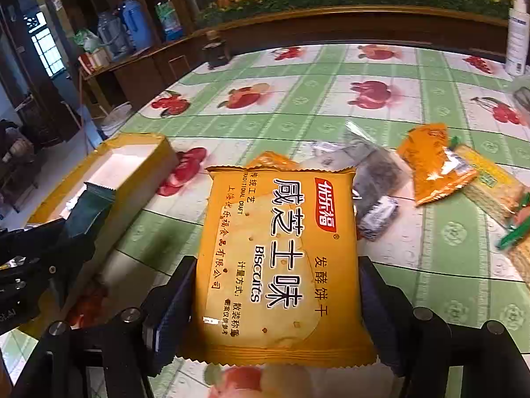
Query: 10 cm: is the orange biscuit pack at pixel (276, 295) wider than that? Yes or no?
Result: no
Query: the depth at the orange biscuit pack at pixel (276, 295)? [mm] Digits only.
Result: 97
